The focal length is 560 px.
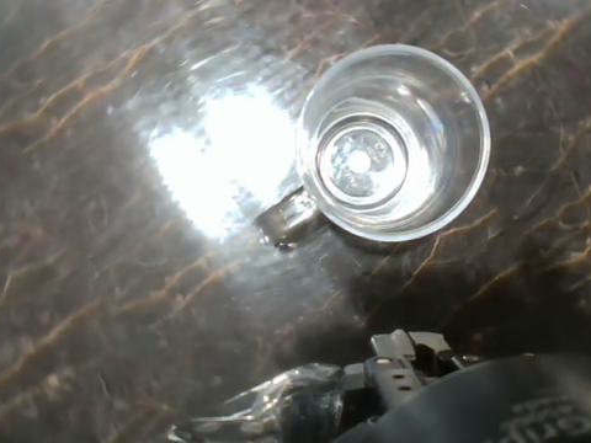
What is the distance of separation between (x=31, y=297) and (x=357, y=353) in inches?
8.97

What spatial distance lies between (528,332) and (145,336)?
0.882ft

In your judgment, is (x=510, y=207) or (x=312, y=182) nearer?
(x=312, y=182)

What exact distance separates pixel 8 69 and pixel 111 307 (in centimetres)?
17.5

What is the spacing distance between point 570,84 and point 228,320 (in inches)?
11.46

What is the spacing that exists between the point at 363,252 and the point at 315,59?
0.138 meters

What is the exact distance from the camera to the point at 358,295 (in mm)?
390

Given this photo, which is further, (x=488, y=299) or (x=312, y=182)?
(x=488, y=299)

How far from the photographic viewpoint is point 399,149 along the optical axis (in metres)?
0.384

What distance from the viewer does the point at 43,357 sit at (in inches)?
15.27

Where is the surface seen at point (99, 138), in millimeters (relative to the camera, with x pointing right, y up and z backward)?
(-134, 57, -386)

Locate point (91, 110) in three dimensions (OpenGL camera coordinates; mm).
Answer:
(-139, 76, -386)

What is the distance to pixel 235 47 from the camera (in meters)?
0.387

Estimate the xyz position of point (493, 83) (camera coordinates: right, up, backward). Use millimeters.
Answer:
(138, 97, -388)

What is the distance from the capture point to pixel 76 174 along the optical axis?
386 millimetres

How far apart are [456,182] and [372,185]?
0.347ft

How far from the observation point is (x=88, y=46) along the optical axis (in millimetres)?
385

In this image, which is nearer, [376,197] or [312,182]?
[312,182]

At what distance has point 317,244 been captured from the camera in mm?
389

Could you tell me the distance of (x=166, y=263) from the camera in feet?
1.273

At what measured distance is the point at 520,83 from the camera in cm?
38.8
